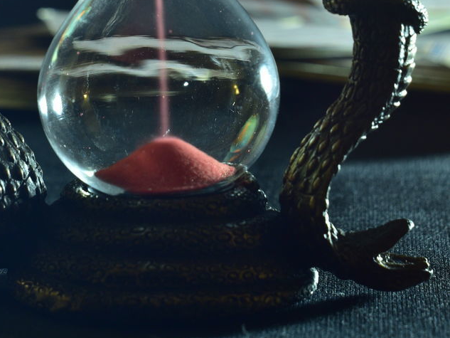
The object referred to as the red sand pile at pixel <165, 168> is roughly 3 cm long.
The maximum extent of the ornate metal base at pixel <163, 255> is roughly 7 cm.
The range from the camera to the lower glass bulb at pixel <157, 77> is 42 cm.
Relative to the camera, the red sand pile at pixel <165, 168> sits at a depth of 42 cm.
